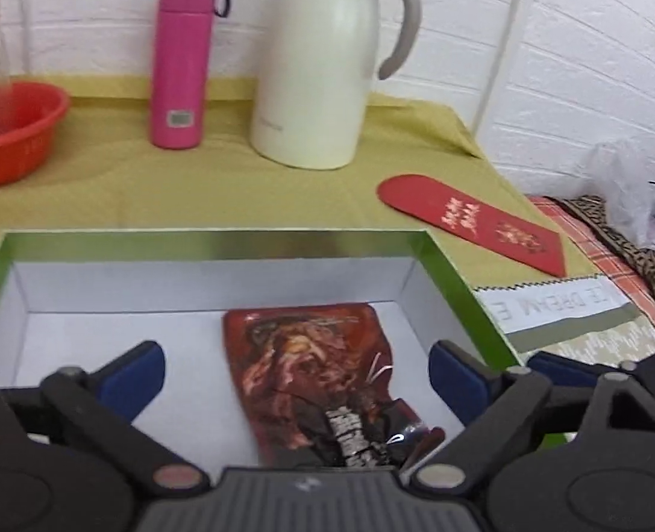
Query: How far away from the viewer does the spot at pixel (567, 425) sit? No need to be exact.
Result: about 90 mm
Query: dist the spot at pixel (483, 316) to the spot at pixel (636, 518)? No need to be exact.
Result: about 214 mm
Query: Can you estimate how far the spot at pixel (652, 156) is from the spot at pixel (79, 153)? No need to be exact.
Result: about 1228 mm
